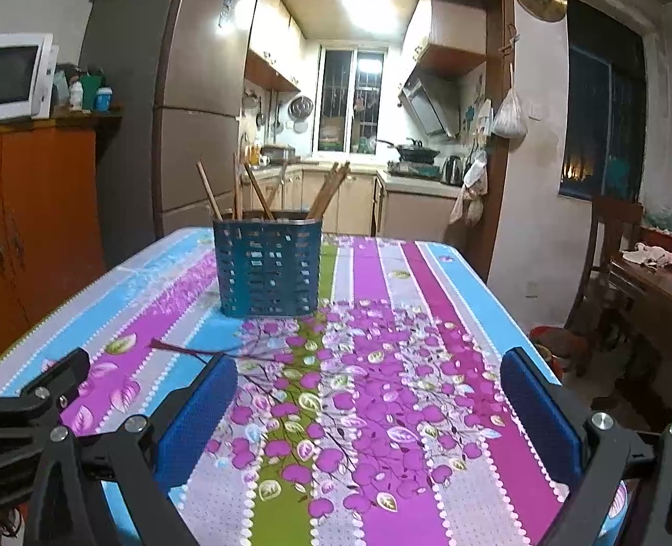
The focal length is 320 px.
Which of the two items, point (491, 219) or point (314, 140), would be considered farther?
point (314, 140)

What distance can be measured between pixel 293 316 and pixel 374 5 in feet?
9.502

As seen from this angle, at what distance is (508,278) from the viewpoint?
158.2 cm

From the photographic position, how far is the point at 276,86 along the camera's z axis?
2.955 metres

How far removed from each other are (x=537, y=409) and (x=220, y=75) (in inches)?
55.89

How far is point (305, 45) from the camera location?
9.893 ft

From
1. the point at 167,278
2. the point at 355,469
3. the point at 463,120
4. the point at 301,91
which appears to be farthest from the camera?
the point at 301,91

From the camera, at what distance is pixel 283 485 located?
0.210 metres

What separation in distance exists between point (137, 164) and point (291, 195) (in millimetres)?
1983

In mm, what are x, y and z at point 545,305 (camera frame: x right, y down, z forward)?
(1260, 204, 1631)

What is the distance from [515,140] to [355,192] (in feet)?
6.643

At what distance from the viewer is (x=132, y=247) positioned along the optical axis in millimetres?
999

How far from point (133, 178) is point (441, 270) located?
40.37 inches

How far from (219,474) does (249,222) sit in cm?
29.2

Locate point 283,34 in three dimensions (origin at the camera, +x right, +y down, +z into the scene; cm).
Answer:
(-53.6, -213.8, 228.1)

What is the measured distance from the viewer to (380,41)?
2.940 metres

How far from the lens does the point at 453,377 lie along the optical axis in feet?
1.111

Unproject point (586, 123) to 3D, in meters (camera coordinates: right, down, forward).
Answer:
(1.419, -0.872, 1.268)

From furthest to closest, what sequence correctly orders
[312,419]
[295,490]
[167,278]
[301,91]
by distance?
[301,91] > [167,278] > [312,419] > [295,490]

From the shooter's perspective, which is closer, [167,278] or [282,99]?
[167,278]

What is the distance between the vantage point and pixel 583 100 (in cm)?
122.0

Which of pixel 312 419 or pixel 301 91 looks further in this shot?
pixel 301 91

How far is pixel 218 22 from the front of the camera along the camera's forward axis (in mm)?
913
